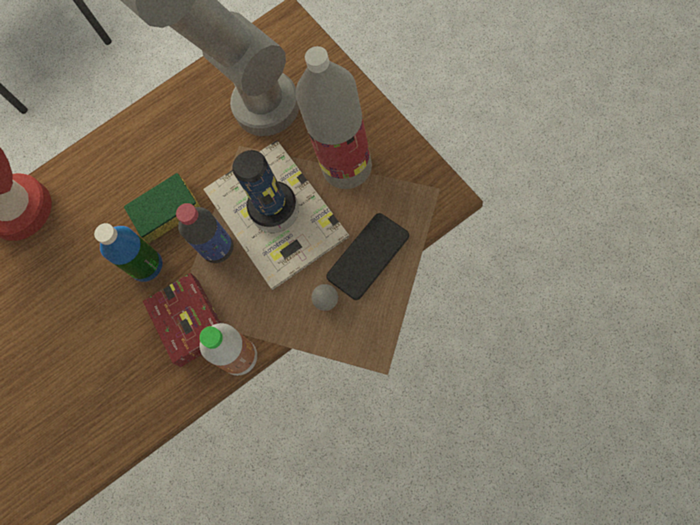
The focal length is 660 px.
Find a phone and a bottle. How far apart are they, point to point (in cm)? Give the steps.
Phone: pixel (367, 256), depth ≈ 108.6 cm
Bottle: pixel (227, 349), depth ≈ 95.4 cm
Gap in the image plane ≈ 24.8 cm
Depth gap = 108.6 - 95.4 = 13.2 cm
Distance = √(gap in the image plane² + depth gap²) = √(24.8² + 13.2²) = 28.1 cm
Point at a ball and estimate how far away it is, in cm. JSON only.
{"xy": [324, 297], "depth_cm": 103.7}
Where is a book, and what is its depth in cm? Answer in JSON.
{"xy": [288, 243], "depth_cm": 111.1}
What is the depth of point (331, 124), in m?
0.942
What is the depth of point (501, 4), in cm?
219.2
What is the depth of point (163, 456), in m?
1.837
